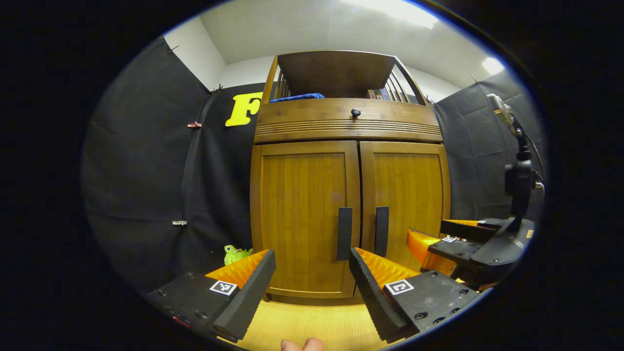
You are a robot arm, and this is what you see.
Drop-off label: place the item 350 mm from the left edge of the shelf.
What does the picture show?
It shows a closed wooden cabinet against dark fabric-covered walls, with black and orange gripper parts in the foreground.
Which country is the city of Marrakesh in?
Marrakesh is in Morocco.
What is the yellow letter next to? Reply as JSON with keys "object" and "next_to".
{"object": "yellow letter", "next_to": "wooden cabinet"}
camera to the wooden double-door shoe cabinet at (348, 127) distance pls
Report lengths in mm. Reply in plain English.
Its depth is about 392 millimeters.
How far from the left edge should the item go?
350 mm
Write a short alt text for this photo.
Fisheye view of a two-door wooden cabinet with black handles, with gripper jaws in front.
